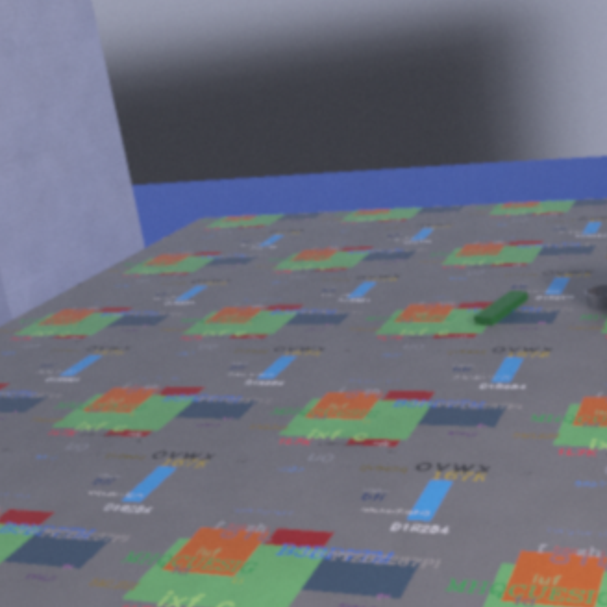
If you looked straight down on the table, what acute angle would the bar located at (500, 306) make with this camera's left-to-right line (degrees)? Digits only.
52
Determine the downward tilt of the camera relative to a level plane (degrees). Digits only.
17
